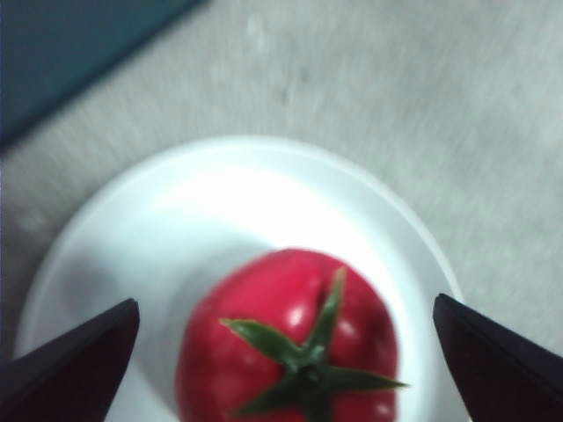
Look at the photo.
Q: Sighting down the gripper, is the plate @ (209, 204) within 21 mm of that line? Reply YES or NO.
A: NO
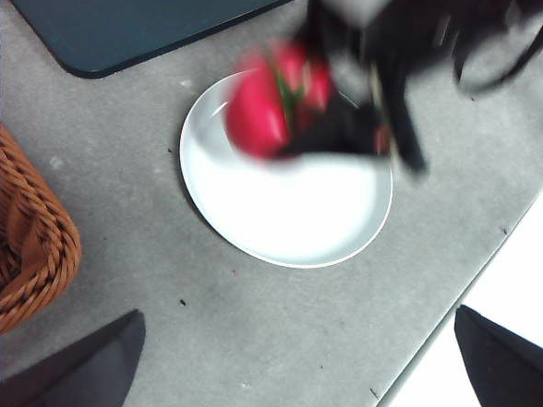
Q: Sighting down the gripper, is the tomato within 30 mm of that line? Reply YES or NO.
A: NO
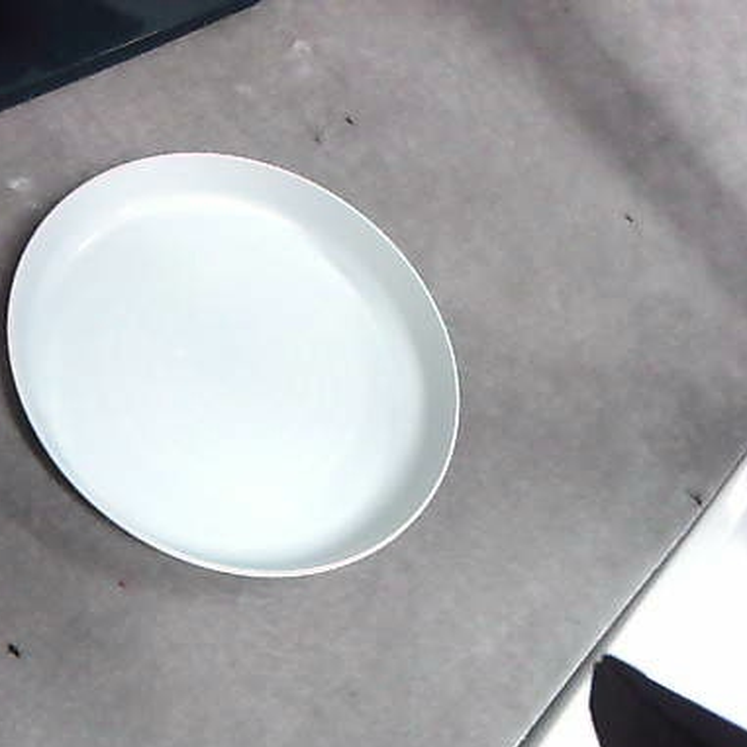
Q: Sighting down the gripper, is the plate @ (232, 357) within 10 mm of that line? Reply YES or NO.
A: NO
